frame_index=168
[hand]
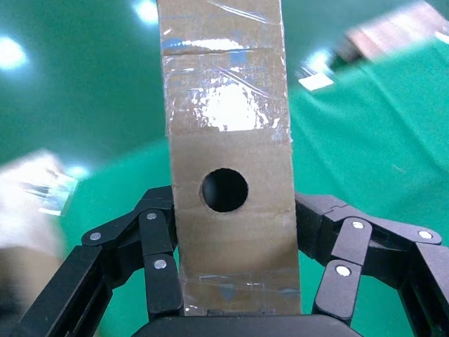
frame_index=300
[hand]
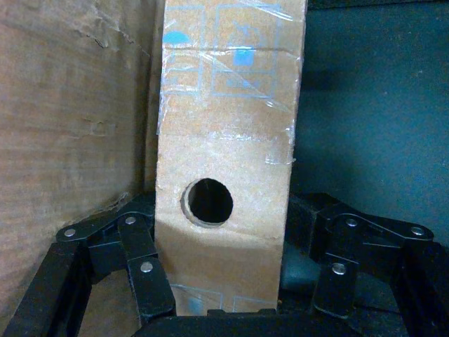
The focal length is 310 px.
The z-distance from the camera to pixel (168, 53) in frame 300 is 0.118 meters.
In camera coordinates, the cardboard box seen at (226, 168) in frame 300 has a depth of 0.117 meters.
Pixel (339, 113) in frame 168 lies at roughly 0.704 meters from the camera.
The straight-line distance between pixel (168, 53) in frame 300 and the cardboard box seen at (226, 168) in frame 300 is 0.050 meters.
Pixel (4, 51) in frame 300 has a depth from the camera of 0.086 meters.
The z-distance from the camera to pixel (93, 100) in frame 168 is 0.588 meters.
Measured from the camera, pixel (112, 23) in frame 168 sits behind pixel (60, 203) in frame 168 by 0.126 meters.
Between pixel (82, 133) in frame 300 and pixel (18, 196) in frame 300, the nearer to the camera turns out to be pixel (18, 196) in frame 300.
